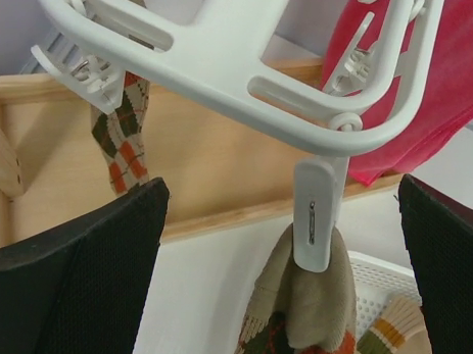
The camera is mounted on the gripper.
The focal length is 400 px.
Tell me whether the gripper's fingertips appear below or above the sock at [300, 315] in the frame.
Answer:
Above.
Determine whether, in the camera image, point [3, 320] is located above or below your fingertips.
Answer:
Below.
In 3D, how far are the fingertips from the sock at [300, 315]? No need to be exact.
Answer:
Approx. 6cm.
